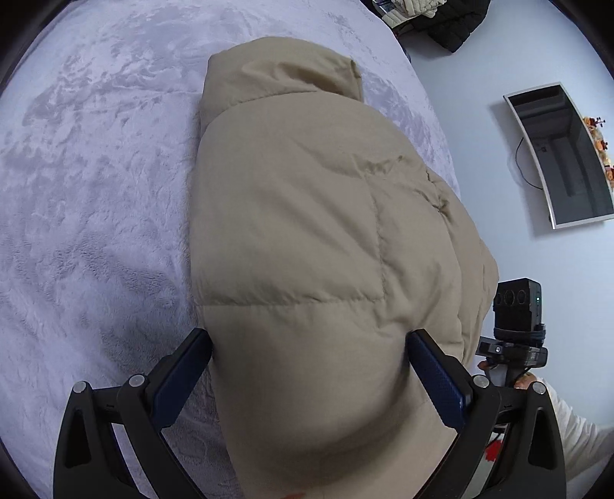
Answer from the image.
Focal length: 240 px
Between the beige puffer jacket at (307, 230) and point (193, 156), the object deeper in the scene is point (193, 156).
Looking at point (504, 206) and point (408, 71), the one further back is point (504, 206).
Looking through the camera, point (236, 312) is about 9 cm away.
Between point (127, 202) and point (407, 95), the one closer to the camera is point (127, 202).
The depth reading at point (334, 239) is 9 cm.
